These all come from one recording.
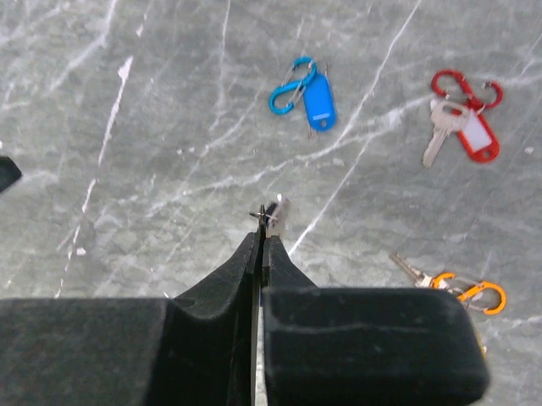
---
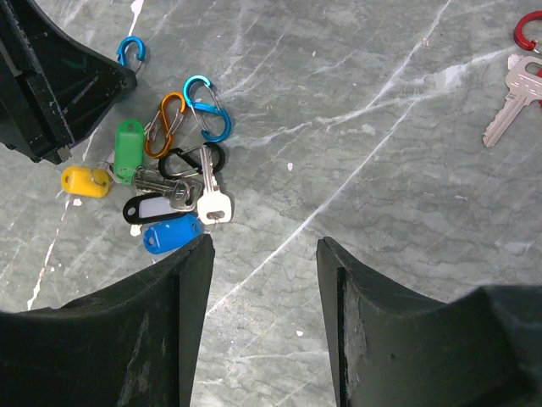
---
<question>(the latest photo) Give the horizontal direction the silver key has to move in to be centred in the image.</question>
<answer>Left.</answer>
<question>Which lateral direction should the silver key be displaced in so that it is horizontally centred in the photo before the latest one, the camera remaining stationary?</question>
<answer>Left.</answer>
